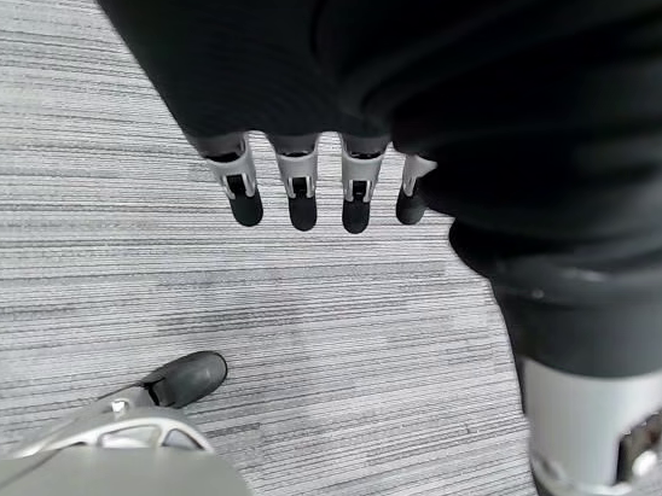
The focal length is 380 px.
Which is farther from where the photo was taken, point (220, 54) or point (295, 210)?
point (295, 210)

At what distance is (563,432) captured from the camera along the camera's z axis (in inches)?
3.16

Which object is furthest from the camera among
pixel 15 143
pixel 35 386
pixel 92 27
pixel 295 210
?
pixel 92 27

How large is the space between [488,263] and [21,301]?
660 millimetres

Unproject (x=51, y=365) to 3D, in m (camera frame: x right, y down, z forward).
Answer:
(-0.385, 0.163, 0.533)

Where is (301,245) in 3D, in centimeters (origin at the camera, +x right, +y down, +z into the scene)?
(-5.2, -0.3, 67.5)

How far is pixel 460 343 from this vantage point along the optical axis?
2.422 ft

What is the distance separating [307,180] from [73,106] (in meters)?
0.611

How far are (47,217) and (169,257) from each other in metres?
0.169

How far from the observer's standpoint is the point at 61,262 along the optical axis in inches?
22.05

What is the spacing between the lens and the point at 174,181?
0.629 metres

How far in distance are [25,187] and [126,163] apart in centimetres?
13.4

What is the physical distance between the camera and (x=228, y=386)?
59.4 cm

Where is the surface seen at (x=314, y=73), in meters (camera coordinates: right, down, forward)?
(-0.003, -0.031, 0.069)

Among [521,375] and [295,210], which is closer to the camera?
[521,375]

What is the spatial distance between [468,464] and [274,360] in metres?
0.436

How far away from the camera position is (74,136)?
0.600 m

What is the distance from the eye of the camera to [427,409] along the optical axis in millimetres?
692

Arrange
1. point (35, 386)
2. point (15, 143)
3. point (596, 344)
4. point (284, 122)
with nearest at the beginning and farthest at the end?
point (596, 344), point (284, 122), point (35, 386), point (15, 143)

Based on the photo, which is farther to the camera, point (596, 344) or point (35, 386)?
point (35, 386)

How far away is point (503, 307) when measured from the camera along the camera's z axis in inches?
2.75

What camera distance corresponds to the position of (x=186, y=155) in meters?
0.644
